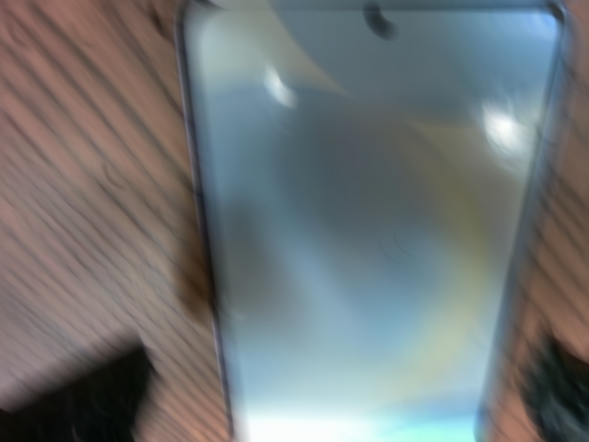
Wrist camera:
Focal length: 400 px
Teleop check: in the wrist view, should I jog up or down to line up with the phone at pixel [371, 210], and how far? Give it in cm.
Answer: up by 3.6
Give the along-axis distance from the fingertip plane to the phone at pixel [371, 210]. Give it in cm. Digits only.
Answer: 0.9
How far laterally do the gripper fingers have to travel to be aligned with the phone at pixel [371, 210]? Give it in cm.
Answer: right by 0.6
